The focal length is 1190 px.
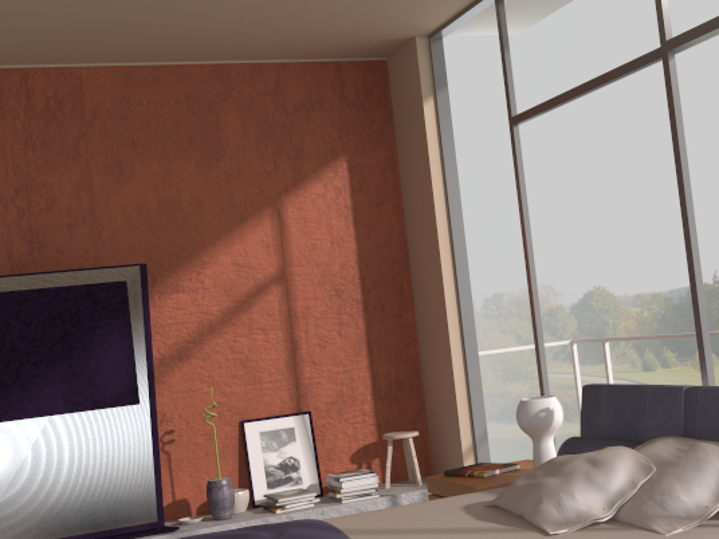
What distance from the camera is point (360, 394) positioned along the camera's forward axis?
26.2ft

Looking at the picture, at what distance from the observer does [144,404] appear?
7138mm

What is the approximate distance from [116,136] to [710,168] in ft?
58.5

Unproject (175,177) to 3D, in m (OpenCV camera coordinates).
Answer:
(-1.17, -0.59, 7.74)

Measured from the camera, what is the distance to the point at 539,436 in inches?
214

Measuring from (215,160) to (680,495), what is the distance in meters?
4.69

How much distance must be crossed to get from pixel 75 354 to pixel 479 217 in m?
18.6

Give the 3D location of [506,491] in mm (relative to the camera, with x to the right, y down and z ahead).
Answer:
(556, 841, 4486)

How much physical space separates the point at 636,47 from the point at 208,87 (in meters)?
17.6

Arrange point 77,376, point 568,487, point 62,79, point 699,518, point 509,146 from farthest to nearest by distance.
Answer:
point 509,146 → point 62,79 → point 77,376 → point 568,487 → point 699,518

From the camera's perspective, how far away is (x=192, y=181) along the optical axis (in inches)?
306

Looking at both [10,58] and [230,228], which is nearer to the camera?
[10,58]

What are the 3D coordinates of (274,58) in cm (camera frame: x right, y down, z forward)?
(-56, -140, 794)

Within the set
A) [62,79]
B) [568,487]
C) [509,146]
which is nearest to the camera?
[568,487]

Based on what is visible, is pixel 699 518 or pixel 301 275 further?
pixel 301 275

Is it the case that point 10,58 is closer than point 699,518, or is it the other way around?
point 699,518

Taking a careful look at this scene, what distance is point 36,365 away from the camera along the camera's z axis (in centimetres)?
700

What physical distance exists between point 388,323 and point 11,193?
2518 mm

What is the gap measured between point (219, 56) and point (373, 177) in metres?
1.29

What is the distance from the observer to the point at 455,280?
763 cm

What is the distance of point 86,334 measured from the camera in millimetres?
7099

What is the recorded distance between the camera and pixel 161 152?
7727 mm

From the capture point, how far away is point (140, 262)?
7633 millimetres
